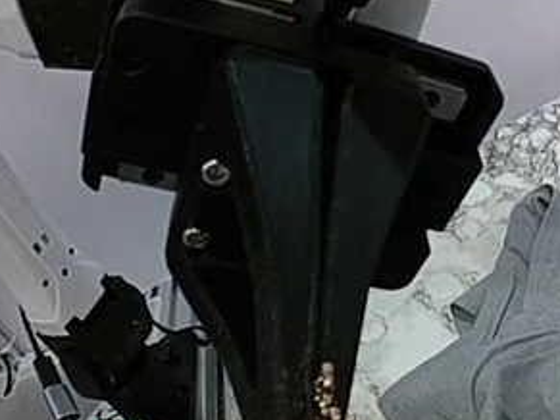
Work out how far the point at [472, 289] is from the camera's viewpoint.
18.6 inches

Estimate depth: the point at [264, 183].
4.8 inches

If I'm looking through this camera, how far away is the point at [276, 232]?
4.6 inches

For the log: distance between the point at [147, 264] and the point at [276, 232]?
27.0 inches

